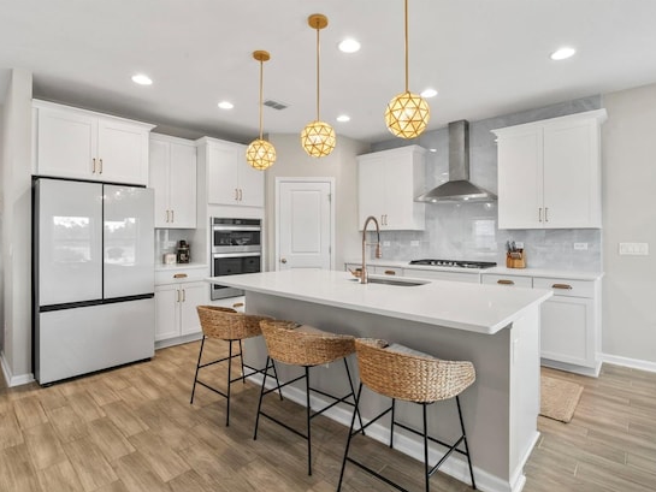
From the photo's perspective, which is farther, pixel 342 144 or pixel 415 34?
pixel 342 144

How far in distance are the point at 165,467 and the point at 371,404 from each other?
4.14ft

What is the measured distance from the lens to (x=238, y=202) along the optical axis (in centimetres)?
501

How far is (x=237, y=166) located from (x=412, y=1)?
10.7 ft

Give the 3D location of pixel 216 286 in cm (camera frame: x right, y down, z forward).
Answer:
(-143, 53, 480)

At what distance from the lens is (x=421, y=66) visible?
314 cm

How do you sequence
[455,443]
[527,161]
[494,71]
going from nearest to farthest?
[455,443] < [494,71] < [527,161]

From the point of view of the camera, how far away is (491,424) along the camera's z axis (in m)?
1.85

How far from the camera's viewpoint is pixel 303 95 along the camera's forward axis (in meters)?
3.83

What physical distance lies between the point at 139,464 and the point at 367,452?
4.39ft

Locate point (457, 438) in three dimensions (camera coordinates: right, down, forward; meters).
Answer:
(0.71, 1.05, 1.96)

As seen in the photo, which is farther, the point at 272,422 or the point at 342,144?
the point at 342,144

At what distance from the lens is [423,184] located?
5.13 meters

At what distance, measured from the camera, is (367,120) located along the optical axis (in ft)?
15.3

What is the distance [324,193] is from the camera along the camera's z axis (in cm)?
524

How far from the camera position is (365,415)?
7.93ft

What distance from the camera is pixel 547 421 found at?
254 centimetres

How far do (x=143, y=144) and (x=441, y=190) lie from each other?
346 centimetres

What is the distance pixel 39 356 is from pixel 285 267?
281 cm

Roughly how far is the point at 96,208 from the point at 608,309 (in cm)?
517

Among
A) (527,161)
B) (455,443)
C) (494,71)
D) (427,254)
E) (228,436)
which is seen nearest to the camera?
(455,443)

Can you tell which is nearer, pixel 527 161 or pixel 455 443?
pixel 455 443

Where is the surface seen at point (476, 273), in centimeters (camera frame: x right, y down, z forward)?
(160, 30, 391)
